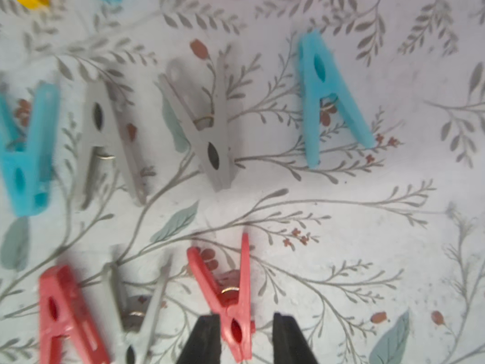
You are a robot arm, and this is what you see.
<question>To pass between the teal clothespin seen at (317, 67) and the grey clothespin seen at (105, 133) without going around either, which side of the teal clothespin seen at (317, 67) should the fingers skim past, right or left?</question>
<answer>Left.</answer>
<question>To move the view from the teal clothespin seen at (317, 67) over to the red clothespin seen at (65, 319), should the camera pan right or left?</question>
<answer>Left.</answer>
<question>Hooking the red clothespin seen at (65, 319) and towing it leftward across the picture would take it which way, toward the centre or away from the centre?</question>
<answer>Away from the centre.</answer>
